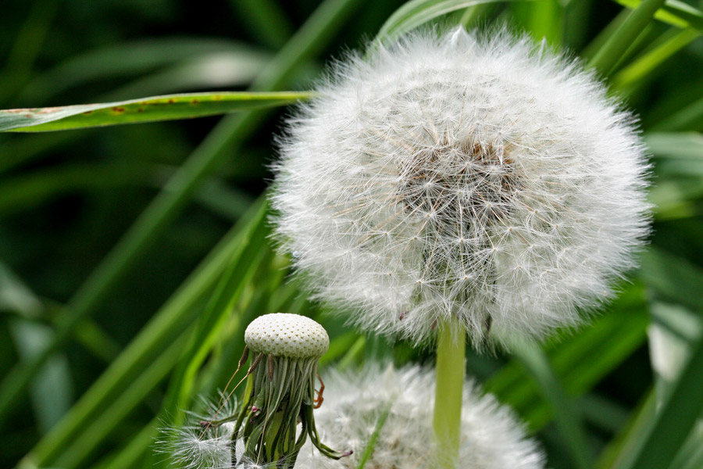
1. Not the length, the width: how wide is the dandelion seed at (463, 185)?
51 mm
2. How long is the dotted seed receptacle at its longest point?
10 mm
